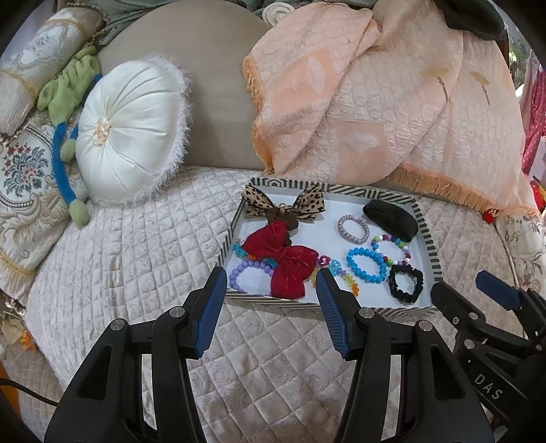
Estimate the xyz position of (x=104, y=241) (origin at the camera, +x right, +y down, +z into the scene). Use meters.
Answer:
(-0.351, 0.038, 0.345)

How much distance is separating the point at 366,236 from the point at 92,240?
55.9 centimetres

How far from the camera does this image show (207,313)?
81 millimetres

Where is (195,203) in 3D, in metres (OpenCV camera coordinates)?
(-0.153, -0.040, 0.412)

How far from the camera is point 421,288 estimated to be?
0.795 ft

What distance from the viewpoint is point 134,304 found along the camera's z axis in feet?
0.848

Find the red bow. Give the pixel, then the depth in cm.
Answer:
(283, 259), 27.9 cm

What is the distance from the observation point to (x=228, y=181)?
473 millimetres

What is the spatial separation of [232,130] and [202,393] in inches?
20.14

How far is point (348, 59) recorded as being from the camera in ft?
0.963

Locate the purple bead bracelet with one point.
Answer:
[239, 272]

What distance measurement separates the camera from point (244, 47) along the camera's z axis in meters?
0.339

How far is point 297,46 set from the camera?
30.6 centimetres

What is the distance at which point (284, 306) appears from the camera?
0.247 metres

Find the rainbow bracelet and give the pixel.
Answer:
[344,278]

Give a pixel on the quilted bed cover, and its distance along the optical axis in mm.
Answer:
[136,259], 318 mm

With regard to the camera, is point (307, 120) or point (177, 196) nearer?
point (307, 120)

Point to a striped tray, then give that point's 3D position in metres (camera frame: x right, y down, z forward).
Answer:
(424, 225), at (0.274, 0.004, 0.302)

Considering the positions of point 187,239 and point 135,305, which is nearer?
point 135,305

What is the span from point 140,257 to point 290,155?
0.352m

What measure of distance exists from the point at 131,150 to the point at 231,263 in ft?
1.034

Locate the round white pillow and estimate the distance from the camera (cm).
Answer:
[129, 129], 33.6 cm

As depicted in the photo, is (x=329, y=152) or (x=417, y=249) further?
(x=329, y=152)
